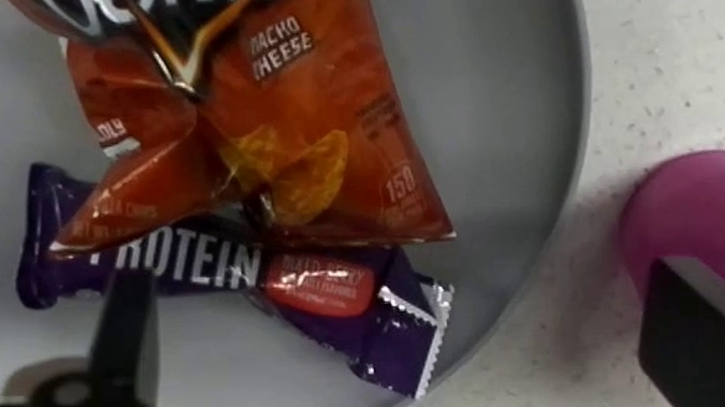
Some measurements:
At what distance from the camera does the protein bar at (224, 267) appear?

About 29.1 centimeters

Compute the depth of the point at (65, 164) in camera coordinates.

About 30.4 centimeters

Quick one: depth of the point at (697, 190)?

About 29.8 centimeters

From the point at (469, 345), how far is the protein bar at (224, 267)?

About 9.9 centimeters

What depth does the camera see the point at (36, 114) at?

About 29.7 centimeters

depth from camera for the point at (469, 345)

About 33.6 centimeters

The point at (356, 276) nearer to the lens than the point at (622, 319)?

Yes

Depth reading at the point at (5, 287)?

About 32.1 centimeters

